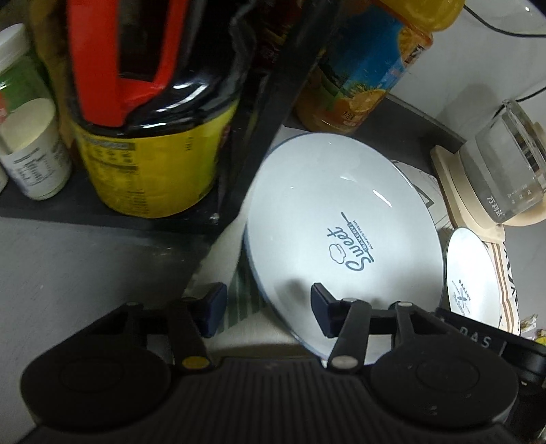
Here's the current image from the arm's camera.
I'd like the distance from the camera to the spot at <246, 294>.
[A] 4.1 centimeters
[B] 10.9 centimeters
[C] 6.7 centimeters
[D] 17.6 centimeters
D
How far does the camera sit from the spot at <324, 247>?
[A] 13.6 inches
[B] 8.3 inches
B
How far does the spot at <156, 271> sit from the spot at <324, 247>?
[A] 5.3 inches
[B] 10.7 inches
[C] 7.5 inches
A
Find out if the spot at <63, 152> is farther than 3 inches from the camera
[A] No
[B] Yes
B
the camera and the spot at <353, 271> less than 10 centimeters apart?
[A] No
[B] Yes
A
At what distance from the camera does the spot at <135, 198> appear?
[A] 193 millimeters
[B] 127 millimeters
B
